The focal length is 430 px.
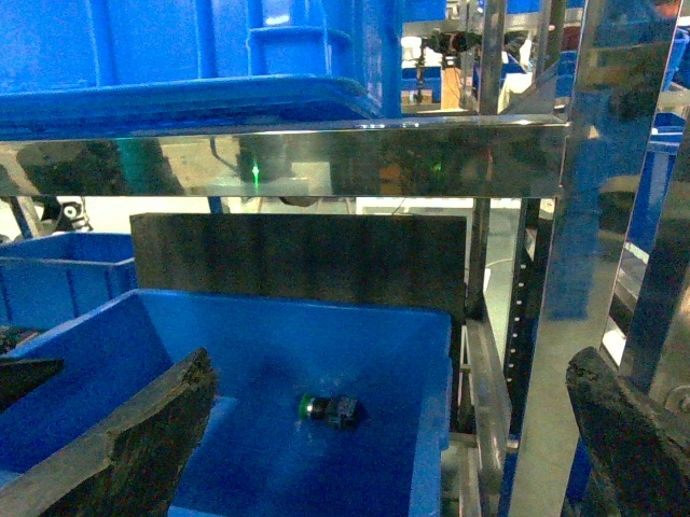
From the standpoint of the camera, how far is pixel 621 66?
0.19 metres

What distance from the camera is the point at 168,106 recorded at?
25.3cm

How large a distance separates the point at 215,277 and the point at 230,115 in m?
0.39

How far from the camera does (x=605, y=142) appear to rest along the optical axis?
20.1cm

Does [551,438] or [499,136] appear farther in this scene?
[551,438]

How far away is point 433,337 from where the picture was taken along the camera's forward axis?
500 millimetres

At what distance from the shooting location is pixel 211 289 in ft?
2.07

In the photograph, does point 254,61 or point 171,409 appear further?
point 254,61

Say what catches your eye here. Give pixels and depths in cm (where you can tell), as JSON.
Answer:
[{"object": "blue bin", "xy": [421, 324], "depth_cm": 54.1}, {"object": "shelf rail", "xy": [325, 156]}]

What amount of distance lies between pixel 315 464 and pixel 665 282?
41.9 centimetres

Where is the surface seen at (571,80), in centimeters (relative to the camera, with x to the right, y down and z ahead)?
(10.0, -8.5, 19.6)

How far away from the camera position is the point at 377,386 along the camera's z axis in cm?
58.3

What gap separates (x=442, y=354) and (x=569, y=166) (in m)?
0.28

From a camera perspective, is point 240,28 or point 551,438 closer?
point 240,28

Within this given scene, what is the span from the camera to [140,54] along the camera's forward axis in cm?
23.9

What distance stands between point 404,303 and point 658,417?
0.49m

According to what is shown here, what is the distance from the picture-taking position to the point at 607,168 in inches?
8.08

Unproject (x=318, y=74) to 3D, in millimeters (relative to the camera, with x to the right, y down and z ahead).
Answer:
(-17, -98, 220)
